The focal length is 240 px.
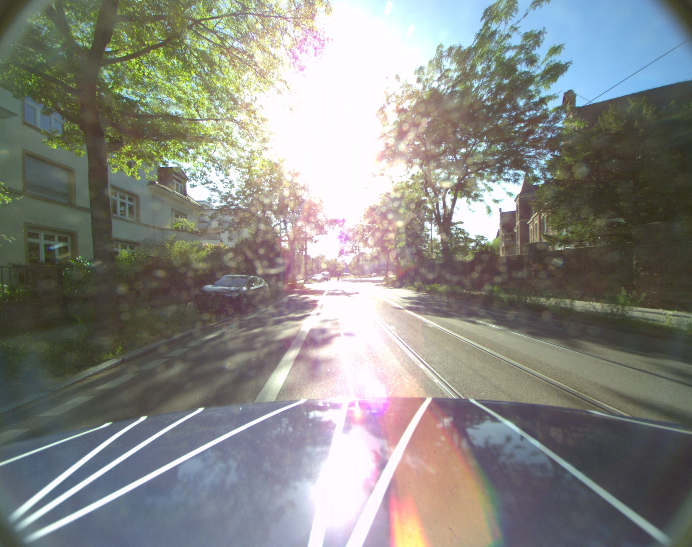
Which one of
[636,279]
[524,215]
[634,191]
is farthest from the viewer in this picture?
[524,215]

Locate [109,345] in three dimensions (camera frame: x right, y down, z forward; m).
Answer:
(-5.09, 1.47, 5.20)

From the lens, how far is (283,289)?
750 inches

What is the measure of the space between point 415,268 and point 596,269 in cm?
2209

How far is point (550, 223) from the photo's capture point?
704 inches

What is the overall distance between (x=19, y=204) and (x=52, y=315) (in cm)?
746

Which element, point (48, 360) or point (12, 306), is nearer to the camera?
point (48, 360)

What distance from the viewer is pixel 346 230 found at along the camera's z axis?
7051 centimetres

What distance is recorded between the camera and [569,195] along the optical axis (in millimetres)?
12733

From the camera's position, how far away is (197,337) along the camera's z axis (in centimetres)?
697

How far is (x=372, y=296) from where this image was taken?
1662 cm

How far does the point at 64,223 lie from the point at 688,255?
963 inches

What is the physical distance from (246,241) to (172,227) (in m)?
8.45

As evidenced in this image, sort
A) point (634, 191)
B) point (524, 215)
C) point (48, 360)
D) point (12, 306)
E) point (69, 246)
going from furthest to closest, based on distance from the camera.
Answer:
point (524, 215), point (69, 246), point (634, 191), point (12, 306), point (48, 360)

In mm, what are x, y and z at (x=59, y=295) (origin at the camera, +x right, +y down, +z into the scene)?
(-8566, 556, 7237)

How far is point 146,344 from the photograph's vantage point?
5543 mm

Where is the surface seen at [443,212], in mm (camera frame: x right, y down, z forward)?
(5795, -3848, 14626)

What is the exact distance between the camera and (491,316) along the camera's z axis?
29.8ft

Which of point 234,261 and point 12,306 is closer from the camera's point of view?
point 12,306

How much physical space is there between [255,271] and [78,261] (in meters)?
16.3

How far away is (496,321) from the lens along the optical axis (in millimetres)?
8094

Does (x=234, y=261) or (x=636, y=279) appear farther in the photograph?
(x=234, y=261)

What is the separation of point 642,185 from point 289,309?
16.9 metres
